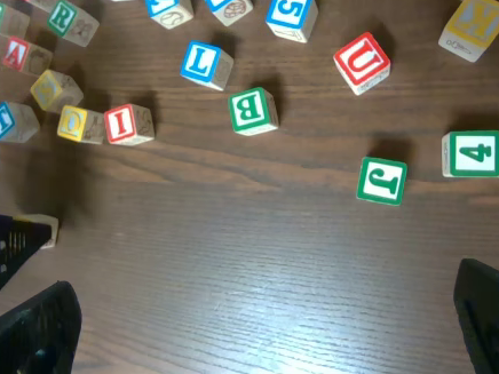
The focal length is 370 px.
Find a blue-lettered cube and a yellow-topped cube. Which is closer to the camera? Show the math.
Blue-lettered cube: at (207, 64), depth ≈ 30.3 cm
Yellow-topped cube: at (482, 15), depth ≈ 24.1 cm
Comparison: 24.1 < 30.3
Closer: yellow-topped cube
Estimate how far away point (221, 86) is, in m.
0.32
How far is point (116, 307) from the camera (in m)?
0.36
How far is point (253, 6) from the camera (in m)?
0.33
